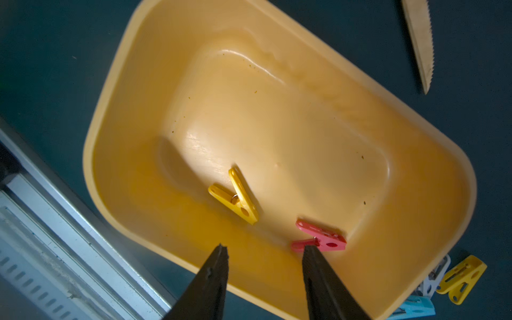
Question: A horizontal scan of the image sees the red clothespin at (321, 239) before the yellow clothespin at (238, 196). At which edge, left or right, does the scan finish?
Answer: left

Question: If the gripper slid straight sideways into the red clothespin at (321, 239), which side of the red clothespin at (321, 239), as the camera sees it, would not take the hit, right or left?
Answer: right

